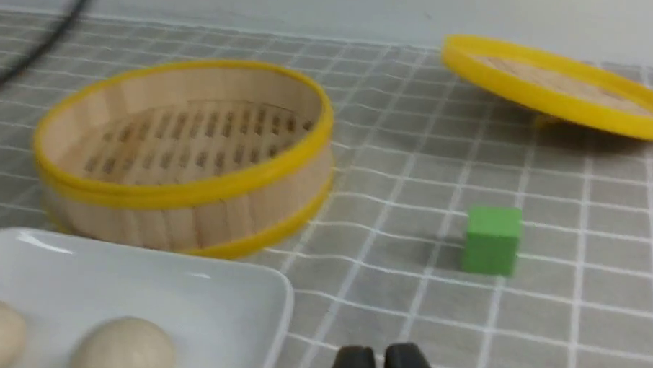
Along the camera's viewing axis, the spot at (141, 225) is 44 cm out.
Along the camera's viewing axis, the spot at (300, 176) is 47 cm out.
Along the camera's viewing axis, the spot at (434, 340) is 38 cm out.
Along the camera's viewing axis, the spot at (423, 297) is 41 cm out.
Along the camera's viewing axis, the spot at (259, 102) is 60 cm out.
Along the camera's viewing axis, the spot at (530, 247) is 45 cm out.
